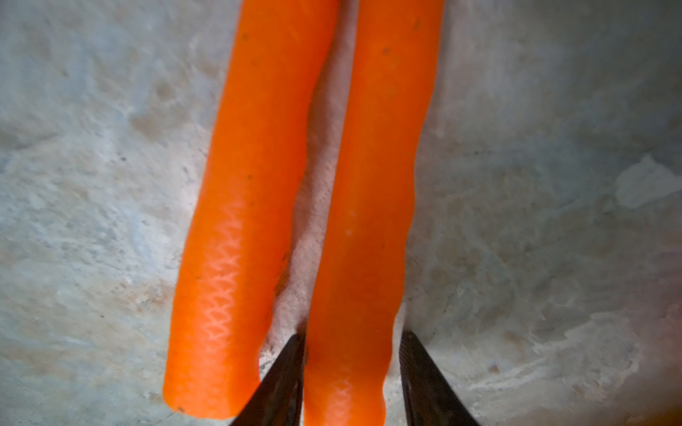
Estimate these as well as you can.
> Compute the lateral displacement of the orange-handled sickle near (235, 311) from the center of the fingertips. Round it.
3 cm left
